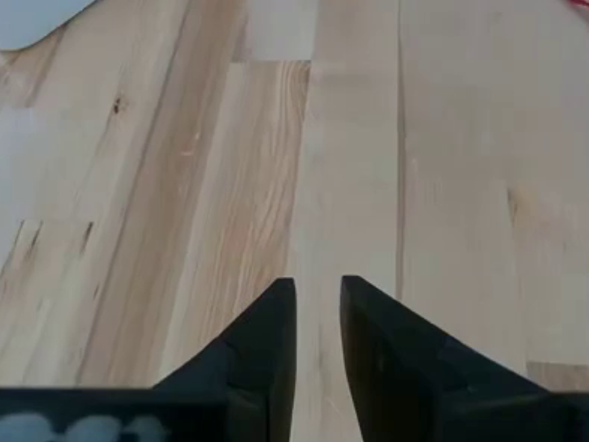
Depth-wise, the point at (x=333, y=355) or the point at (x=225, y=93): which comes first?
The point at (x=333, y=355)
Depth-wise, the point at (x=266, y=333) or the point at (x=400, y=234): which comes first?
The point at (x=266, y=333)
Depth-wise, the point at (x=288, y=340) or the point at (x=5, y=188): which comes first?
The point at (x=288, y=340)
